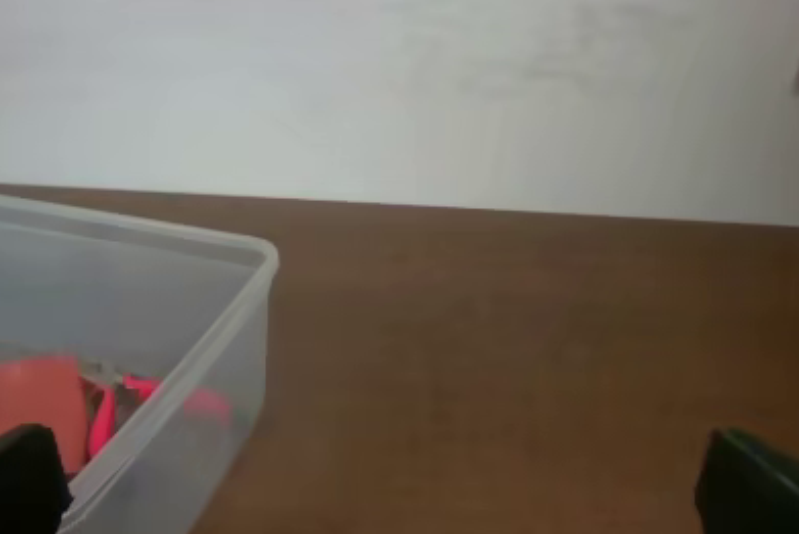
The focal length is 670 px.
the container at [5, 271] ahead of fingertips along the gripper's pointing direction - 27.3cm.
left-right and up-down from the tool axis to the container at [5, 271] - Left by 22.4cm and down by 12.4cm.
